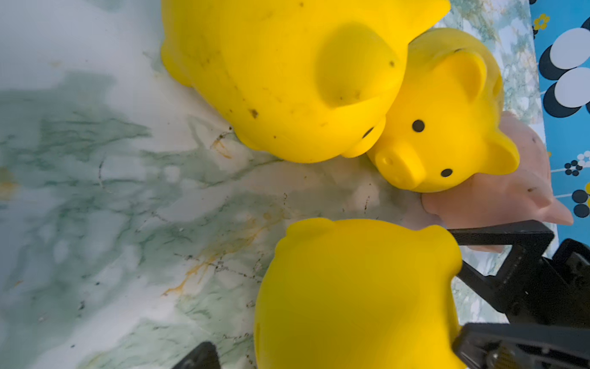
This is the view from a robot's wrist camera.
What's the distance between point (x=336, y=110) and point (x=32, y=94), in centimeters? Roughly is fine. roughly 13 cm
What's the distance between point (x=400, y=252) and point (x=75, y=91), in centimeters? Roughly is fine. roughly 16 cm
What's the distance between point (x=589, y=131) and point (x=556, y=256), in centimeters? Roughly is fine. roughly 57 cm
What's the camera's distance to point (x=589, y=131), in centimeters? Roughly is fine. roughly 50 cm
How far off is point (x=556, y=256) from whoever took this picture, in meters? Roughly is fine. roughly 0.17 m
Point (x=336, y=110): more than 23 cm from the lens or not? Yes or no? no
